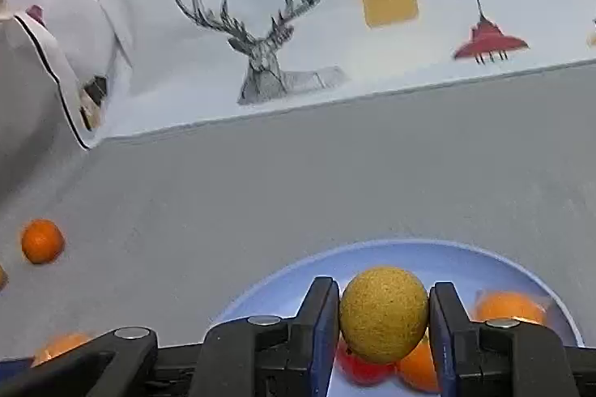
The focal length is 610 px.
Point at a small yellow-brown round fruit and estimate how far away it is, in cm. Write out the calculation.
Pixel: (384, 302)
Opposite edges: (383, 266), (383, 364)
Apparent size = 364 - 266 = 98 px
Actual size: about 2.2 cm
Depth = focal length * actual size / apparent size = 610 * 2.2 / 98 = 13.7 cm
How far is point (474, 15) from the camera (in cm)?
66.6
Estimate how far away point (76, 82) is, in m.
0.626
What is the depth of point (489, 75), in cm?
59.3
